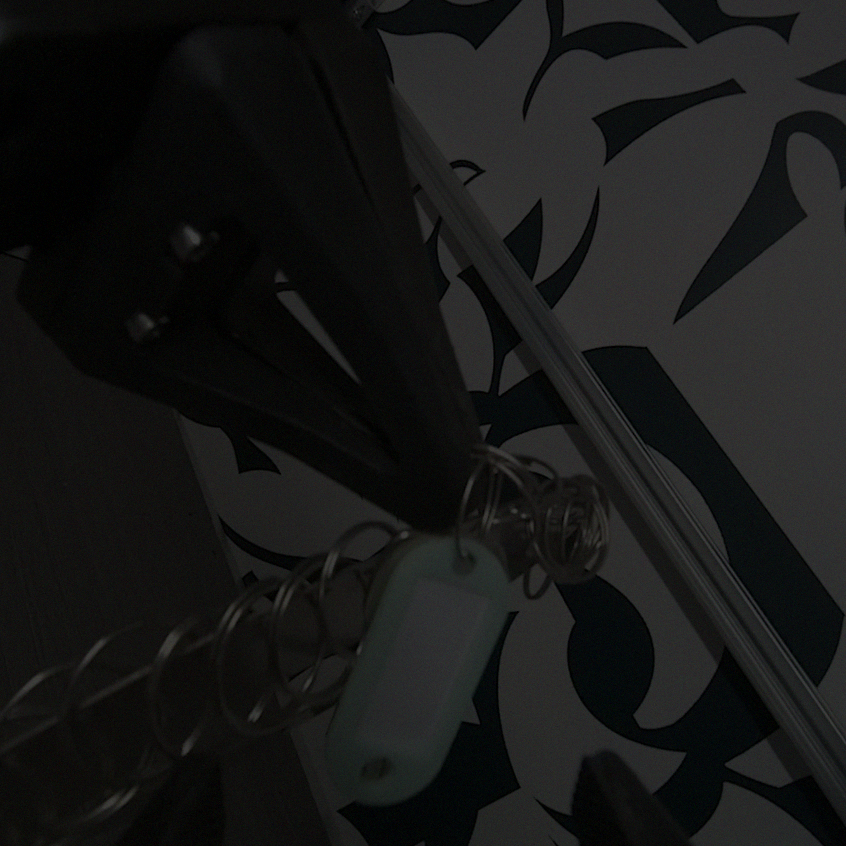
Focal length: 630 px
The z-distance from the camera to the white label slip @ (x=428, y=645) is 110 millimetres.
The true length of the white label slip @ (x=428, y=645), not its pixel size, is 30 millimetres.
